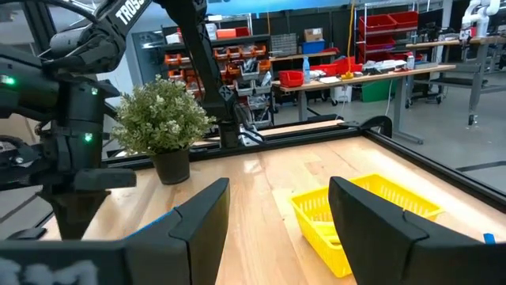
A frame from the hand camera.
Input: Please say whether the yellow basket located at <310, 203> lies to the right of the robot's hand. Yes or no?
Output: yes
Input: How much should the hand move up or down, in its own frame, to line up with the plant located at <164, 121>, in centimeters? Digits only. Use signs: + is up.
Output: -7.6
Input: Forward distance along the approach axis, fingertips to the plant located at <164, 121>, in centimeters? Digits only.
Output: 37.3
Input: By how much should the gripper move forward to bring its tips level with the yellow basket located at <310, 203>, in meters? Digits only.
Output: 0.212
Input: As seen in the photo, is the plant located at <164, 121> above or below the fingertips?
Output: above
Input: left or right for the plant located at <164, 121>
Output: left
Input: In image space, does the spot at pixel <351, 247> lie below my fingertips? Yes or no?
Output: yes
